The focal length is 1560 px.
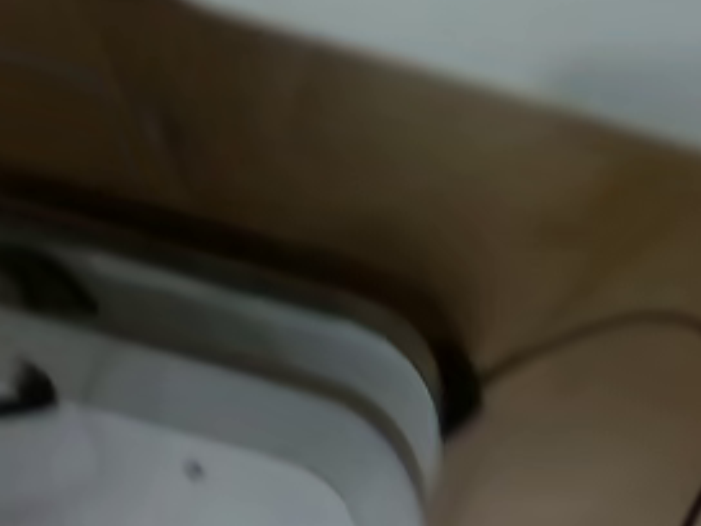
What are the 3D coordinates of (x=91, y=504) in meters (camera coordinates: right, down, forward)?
(-0.109, 0.102, 0.678)

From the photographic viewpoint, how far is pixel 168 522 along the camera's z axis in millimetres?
676

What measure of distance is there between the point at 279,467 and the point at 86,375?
9.1 cm

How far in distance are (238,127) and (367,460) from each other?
1.076ft

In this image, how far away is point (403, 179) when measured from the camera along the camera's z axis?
958 millimetres

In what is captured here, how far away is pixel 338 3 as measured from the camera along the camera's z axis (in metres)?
0.401

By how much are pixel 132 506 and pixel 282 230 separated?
322mm

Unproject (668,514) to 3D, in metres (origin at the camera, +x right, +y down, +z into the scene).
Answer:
(0.203, 0.160, 1.007)

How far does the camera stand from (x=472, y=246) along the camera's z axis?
96.6 centimetres

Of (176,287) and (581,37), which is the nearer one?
(581,37)

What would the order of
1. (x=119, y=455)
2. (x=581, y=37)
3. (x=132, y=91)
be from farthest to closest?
(x=132, y=91) > (x=119, y=455) > (x=581, y=37)

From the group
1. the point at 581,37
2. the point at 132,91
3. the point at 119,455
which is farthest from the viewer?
the point at 132,91

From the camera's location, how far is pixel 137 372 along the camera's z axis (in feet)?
2.228

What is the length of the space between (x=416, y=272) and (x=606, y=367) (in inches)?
5.30

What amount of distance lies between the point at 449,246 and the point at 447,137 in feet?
0.224

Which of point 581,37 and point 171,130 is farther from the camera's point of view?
point 171,130

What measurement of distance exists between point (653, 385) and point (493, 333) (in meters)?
0.106

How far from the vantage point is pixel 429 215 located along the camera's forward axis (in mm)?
963

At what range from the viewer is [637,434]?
0.994 meters

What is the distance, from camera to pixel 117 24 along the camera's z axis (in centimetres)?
94.4

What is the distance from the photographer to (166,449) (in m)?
0.671

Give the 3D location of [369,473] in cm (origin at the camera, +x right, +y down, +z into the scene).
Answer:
(0.8, 9.0, 68.2)
